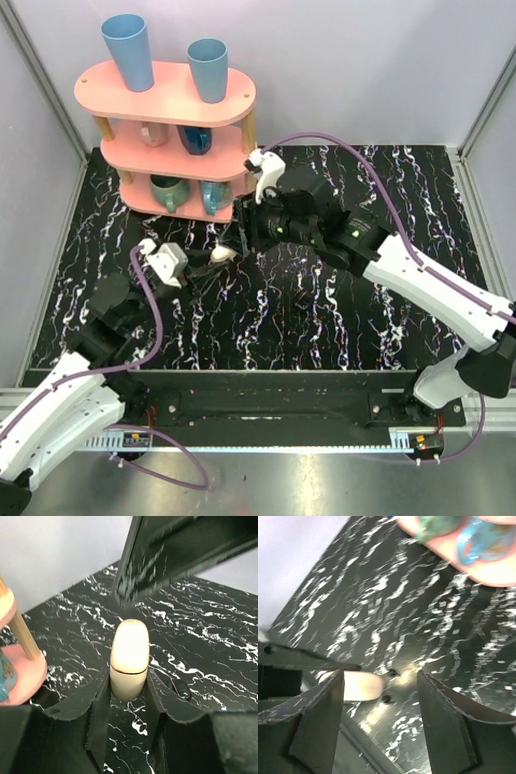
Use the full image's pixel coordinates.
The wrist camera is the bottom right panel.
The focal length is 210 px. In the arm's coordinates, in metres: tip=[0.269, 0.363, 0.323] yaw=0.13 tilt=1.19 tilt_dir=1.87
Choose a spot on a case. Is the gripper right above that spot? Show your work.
Case: at (361, 685)
Where the gripper would land: (439, 697)
Offset right in the picture: about -0.021 m
Offset up in the picture: about -0.005 m (as if seen from straight overhead; perspective puts the point's pixel above the landing spot)
Picture right, in the arm's axes = (cos(yaw), sin(yaw)) = (cos(0.13), sin(0.13)) = (0.992, 0.130)
Picture up, in the arm's axes = (-sin(yaw), cos(yaw)) = (-0.130, 0.992)
Move = offset right * picture right + offset up * picture up = -0.021 * (0.992, 0.130) + (-0.005) * (-0.130, 0.992) = (-0.020, -0.008) m
New position = tip + move = (0.269, 0.363) + (-0.020, -0.008) = (0.249, 0.355) m
Distance to move = sqrt((-0.020)^2 + (-0.008)^2) = 0.022 m
Lined up (within 0.02 m)? 0.022 >= 0.02, so no
